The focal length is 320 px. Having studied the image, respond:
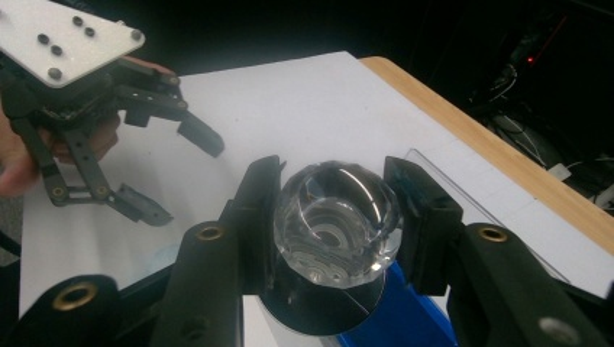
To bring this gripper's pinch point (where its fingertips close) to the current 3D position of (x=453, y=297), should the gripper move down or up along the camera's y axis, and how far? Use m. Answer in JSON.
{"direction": "down", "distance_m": 0.023}

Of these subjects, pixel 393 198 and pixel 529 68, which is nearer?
pixel 393 198

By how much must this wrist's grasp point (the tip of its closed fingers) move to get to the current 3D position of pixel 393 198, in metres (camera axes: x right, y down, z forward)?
(0.016, 0.001, -0.024)

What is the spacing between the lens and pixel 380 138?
1.374 feet

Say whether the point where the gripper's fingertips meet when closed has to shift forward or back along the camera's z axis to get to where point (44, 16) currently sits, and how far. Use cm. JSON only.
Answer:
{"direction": "forward", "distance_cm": 5.2}

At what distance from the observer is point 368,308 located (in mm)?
95

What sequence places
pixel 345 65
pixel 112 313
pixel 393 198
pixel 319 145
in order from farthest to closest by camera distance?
pixel 345 65, pixel 319 145, pixel 393 198, pixel 112 313

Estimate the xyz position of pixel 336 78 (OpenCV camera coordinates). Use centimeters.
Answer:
(5.0, -15.5, 51.5)

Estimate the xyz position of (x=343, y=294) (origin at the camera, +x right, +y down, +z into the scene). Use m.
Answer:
(0.011, 0.037, 0.095)

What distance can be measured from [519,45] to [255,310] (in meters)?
1.93

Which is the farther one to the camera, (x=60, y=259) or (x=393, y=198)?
(x=60, y=259)

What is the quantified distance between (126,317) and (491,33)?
1.59 m

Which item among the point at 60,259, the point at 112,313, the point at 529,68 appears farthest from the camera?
the point at 529,68

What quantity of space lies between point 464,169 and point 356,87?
208 mm

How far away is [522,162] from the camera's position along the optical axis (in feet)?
1.47

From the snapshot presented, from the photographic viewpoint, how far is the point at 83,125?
20.6 cm

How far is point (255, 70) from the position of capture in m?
0.50

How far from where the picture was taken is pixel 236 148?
1.213ft

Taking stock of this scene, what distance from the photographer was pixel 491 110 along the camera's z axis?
5.750 feet

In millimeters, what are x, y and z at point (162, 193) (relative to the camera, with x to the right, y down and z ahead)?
(-142, 20, 311)

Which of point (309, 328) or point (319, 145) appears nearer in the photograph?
point (309, 328)

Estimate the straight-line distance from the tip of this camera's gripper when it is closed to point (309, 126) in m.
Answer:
0.31

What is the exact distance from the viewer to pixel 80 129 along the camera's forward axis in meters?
0.20

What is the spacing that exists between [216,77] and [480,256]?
474 mm

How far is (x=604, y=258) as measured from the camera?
1.062ft

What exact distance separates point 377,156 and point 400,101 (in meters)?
0.15

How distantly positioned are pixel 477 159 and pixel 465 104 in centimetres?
133.0
